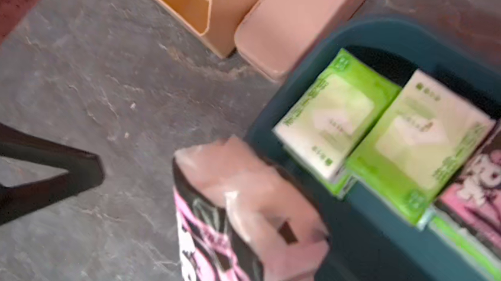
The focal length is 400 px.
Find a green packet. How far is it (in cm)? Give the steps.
Position in the image: (430, 130)
Opposite edges: (380, 197), (455, 94)
Span in pixels = √((455 − 380)² + (197 − 94)²) = 127 px
Real span ≈ 7.3 cm
Distance = focal length × real span / span in pixels = 400 × 7.3 / 127 = 23.0 cm
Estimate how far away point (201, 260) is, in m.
0.108
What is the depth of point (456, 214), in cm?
22.3
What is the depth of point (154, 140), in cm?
38.2
